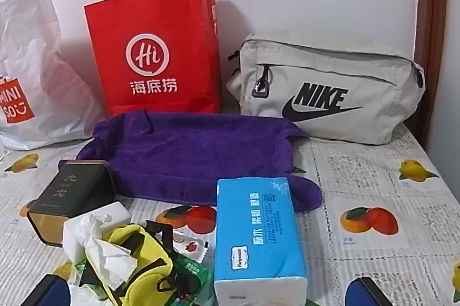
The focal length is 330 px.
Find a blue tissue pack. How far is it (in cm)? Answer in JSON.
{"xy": [258, 265], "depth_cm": 29.1}
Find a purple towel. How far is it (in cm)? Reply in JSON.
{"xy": [162, 156], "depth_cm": 55.7}
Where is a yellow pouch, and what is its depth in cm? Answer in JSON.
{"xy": [149, 288], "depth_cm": 28.7}
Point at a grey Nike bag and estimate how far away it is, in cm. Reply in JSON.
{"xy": [328, 84], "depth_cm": 52.3}
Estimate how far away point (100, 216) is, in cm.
34.0
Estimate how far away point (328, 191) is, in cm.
45.0
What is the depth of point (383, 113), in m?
0.52
